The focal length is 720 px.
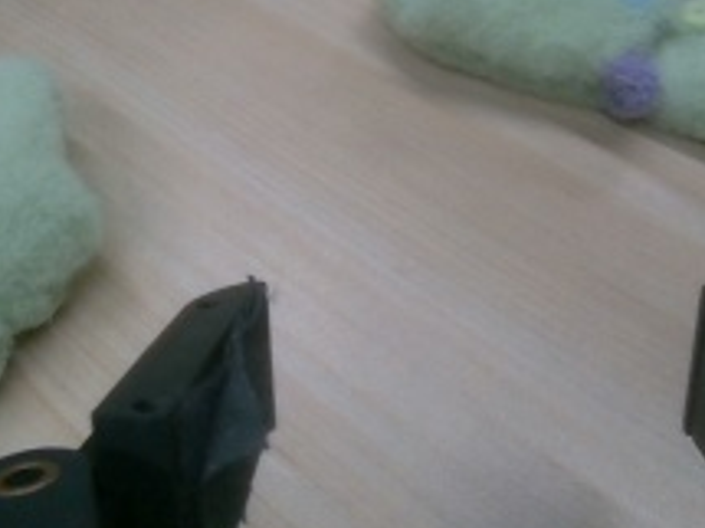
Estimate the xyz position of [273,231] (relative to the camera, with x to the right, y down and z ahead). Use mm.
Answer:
(-18, -8, 170)

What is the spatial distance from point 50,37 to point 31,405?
4.61 inches

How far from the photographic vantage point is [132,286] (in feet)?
0.543

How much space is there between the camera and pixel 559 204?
0.166 meters

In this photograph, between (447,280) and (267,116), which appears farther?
(267,116)

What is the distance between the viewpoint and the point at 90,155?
0.189 meters

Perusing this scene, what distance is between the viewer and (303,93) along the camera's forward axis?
0.639ft

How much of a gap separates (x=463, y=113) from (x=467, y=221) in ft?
0.115

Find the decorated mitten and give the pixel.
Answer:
(614, 14)

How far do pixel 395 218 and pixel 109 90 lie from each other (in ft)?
0.299

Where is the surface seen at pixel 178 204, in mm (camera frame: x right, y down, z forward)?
(-42, -14, 177)

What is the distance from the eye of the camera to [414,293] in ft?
0.515

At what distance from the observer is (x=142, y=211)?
0.178m

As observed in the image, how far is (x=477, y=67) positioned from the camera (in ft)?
0.604

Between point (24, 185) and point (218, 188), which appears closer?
point (24, 185)

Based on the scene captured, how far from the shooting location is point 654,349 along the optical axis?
0.470 feet

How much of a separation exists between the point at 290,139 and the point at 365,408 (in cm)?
7.7
